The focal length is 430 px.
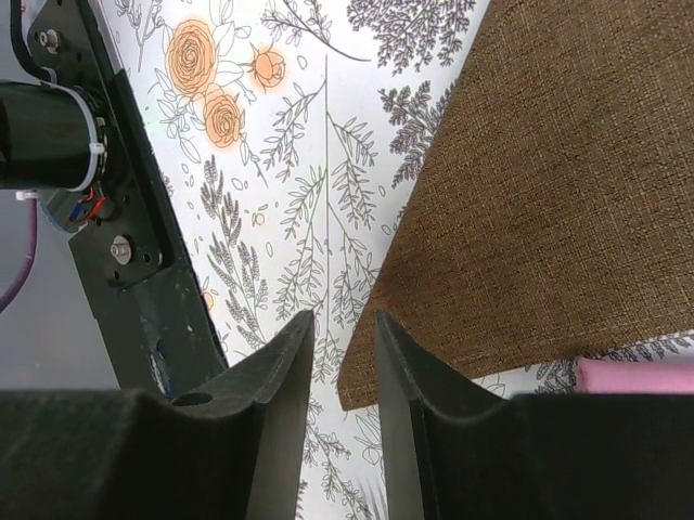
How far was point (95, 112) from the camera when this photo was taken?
26.4 cm

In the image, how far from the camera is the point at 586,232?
144 mm

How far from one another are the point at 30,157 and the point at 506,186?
0.254 metres

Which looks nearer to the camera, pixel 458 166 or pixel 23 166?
pixel 458 166

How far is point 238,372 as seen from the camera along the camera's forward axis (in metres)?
0.090

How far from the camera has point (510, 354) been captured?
0.162 m

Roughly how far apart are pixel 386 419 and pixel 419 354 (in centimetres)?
1.8

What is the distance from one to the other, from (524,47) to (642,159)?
5.3 centimetres

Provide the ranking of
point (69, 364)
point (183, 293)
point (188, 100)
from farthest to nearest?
point (69, 364) > point (183, 293) > point (188, 100)

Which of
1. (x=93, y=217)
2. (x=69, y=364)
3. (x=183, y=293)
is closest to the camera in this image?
(x=183, y=293)

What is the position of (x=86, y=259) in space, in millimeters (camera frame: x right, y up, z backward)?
(-198, 4, -320)

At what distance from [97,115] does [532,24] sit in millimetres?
253

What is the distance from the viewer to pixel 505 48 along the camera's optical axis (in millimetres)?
145

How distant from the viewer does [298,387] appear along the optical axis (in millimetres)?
103

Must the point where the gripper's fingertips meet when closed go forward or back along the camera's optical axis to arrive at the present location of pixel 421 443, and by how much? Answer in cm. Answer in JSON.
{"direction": "back", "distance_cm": 9.4}

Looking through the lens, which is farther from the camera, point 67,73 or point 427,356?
point 67,73

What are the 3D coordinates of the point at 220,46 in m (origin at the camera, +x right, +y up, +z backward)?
(-0.065, 0.113, -0.218)

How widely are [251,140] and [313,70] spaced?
0.049 m

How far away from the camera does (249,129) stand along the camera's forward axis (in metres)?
0.216

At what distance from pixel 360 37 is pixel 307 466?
0.216 meters

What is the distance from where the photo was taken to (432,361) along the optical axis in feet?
0.317

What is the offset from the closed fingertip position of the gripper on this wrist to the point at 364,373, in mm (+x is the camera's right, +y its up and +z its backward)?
(9, -27, -34)

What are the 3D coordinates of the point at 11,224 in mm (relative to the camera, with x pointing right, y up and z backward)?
(-304, 36, -381)

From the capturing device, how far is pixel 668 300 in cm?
13.5

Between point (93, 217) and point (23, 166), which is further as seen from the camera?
point (93, 217)

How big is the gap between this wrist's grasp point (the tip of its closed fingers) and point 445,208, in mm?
57

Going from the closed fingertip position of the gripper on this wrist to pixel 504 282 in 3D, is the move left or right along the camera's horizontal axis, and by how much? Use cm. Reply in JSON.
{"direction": "right", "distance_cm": 6.0}
